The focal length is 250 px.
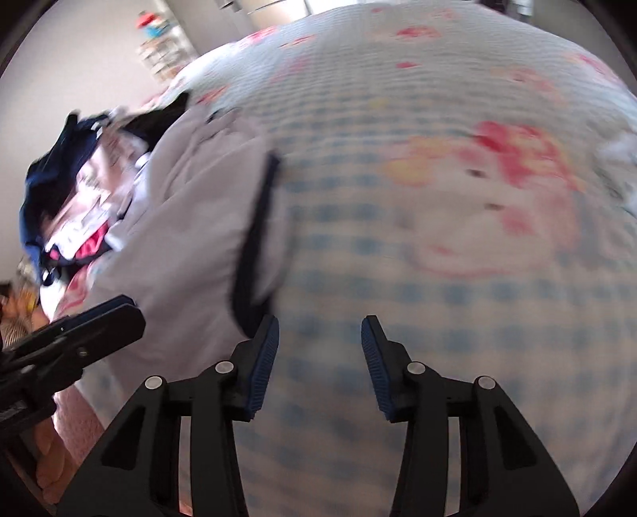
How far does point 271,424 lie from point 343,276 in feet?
0.396

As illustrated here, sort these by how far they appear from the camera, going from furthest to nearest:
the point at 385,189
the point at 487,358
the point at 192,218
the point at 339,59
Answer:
1. the point at 339,59
2. the point at 385,189
3. the point at 192,218
4. the point at 487,358

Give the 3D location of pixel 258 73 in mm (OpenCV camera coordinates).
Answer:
(-168, -539, 539)

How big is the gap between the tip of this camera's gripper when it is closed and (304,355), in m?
0.044

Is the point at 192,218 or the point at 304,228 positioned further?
the point at 304,228

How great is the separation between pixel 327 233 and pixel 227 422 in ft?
0.530

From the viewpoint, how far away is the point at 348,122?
26.5 centimetres

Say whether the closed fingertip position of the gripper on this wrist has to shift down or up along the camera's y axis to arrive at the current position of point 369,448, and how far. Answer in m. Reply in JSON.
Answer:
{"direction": "down", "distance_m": 0.078}

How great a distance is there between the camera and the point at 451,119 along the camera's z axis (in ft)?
0.687

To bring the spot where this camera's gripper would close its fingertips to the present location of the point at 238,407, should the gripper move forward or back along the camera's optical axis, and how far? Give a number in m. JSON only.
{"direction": "back", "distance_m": 0.065}

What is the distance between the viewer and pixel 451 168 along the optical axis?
0.598ft

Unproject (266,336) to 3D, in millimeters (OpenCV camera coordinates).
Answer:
(-21, 32, 99)

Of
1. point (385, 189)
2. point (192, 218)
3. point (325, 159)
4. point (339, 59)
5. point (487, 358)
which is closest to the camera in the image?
point (487, 358)

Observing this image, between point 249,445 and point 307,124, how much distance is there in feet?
1.184

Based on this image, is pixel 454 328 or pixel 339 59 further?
pixel 339 59

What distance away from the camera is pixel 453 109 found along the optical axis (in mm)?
216

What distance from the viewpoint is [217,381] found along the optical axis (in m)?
0.069

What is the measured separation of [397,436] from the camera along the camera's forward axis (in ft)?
0.371

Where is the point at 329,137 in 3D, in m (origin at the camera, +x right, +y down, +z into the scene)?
(0.015, -0.146, 0.263)

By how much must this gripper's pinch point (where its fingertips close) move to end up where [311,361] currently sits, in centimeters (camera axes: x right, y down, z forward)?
(-0.4, 3.2, 2.7)

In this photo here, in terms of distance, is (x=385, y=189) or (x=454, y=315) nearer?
(x=454, y=315)

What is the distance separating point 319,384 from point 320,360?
0.65 inches

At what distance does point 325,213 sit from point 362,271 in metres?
0.065

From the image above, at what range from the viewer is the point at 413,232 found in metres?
0.170

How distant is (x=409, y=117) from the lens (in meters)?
0.233

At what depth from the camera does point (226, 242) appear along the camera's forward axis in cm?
15.8

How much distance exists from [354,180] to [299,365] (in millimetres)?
163
